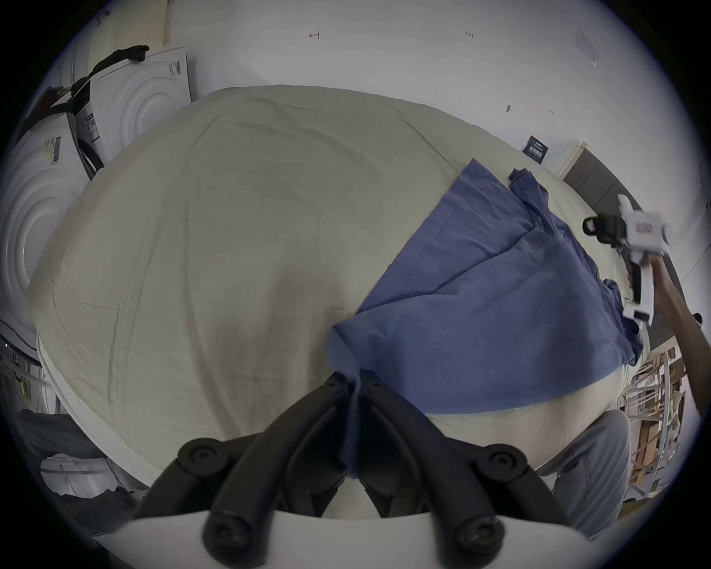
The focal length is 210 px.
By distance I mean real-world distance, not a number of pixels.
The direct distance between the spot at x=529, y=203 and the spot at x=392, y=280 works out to 13 in.
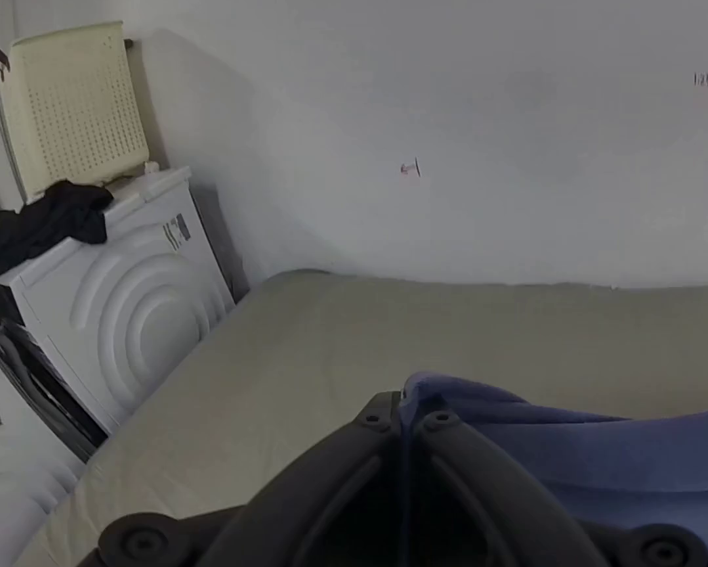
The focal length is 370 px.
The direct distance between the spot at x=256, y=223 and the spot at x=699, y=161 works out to 46 in.
